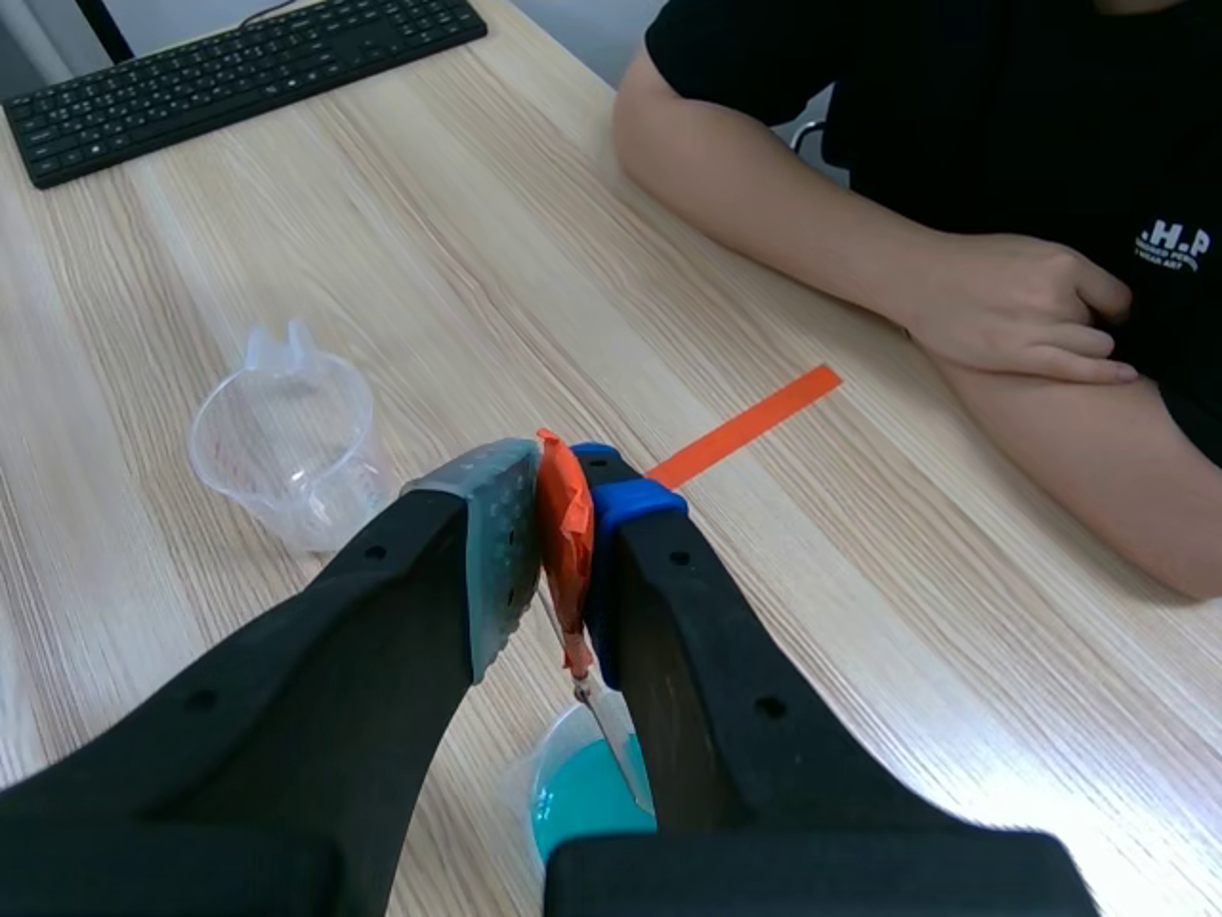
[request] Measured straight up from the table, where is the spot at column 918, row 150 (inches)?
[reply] Approximately 3.5 inches
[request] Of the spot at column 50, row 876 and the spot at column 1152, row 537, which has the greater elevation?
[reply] The spot at column 50, row 876
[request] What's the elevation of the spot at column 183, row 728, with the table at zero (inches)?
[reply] Approximately 13.7 inches
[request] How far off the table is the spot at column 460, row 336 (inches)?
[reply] Approximately 0.0 inches
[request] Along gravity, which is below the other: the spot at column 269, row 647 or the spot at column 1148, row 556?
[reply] The spot at column 1148, row 556
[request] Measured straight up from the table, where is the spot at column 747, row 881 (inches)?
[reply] Approximately 14.2 inches
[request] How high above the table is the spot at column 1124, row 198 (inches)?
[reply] Approximately 5.1 inches
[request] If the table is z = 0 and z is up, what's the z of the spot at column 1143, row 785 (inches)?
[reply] Approximately 0.0 inches
